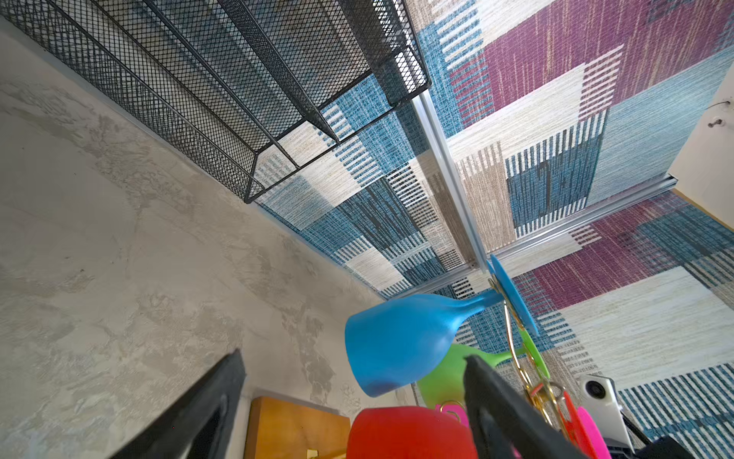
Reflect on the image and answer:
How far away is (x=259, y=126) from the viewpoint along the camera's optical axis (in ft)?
1.43

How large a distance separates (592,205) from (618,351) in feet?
1.32

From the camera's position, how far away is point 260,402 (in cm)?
33.1

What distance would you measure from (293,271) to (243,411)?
10.26 inches

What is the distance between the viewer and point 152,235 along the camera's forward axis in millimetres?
327

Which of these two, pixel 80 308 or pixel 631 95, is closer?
pixel 80 308

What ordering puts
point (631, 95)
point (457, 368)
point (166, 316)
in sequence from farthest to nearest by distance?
point (631, 95), point (457, 368), point (166, 316)

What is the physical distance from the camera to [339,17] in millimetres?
365

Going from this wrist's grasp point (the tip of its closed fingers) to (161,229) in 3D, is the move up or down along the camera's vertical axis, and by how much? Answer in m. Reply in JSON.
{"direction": "up", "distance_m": 0.042}

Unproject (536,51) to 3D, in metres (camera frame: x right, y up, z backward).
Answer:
(0.317, 0.275, -0.441)

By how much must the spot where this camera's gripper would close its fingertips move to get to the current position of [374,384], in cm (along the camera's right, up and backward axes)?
(2.2, -10.0, -16.0)

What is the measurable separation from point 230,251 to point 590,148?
2.759 feet

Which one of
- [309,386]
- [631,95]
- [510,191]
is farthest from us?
[510,191]

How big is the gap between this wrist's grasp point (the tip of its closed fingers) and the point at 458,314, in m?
0.20

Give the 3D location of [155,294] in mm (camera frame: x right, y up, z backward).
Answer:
(-230, -79, -299)

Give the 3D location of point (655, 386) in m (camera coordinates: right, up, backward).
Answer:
(0.721, -0.365, -0.611)

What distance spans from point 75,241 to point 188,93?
0.24 metres

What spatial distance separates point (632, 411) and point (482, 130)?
0.72 meters

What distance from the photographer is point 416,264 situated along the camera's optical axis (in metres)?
0.92

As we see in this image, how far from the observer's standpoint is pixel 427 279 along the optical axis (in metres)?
1.01

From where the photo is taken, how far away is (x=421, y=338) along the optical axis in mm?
247

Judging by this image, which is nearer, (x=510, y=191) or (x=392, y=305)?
(x=392, y=305)

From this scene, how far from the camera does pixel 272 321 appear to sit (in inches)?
17.17

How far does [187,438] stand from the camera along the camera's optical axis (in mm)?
62

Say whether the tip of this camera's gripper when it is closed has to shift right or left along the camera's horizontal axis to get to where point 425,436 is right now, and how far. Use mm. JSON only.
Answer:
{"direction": "right", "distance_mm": 59}

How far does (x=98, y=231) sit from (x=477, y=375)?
374mm

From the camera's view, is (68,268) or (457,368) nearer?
(68,268)
